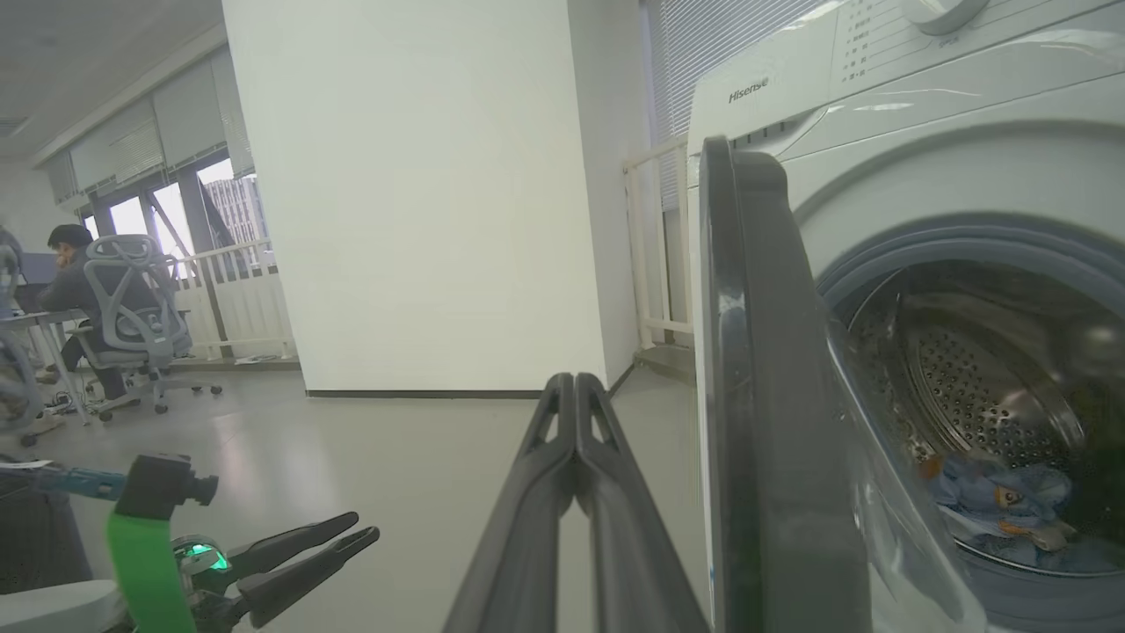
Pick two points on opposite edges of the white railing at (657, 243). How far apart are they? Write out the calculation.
True size ≈ 92.0 cm
Edges: (654, 148), (661, 342)
Apparent size = √((661 - 654)² + (342 - 148)²) = 194 px
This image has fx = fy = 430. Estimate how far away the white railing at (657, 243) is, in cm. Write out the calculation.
Depth = focal length × true size / apparent size = 430 × 92.0 / 194 = 203.9 cm
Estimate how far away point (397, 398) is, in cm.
244.4
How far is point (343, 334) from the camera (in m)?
2.436
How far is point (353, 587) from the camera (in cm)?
98.7
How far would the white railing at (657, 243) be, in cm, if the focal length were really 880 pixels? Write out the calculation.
Depth = focal length × true size / apparent size = 880 × 92.0 / 194 = 417.3 cm
